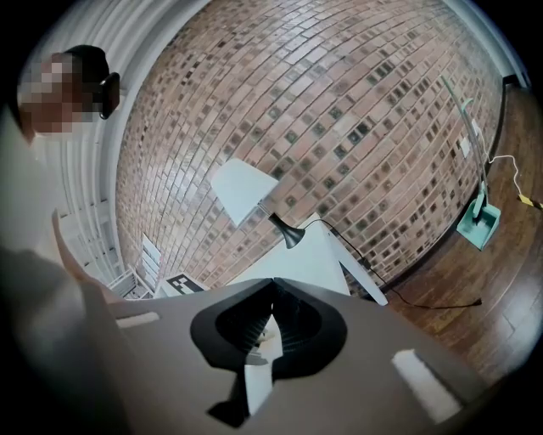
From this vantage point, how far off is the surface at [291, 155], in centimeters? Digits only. 47.8
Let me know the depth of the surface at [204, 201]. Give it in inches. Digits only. 25.3
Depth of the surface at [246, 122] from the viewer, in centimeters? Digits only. 46.6
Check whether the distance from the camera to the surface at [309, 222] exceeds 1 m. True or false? False.
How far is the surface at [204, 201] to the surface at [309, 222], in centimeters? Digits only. 54.0
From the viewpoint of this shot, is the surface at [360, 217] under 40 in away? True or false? True.
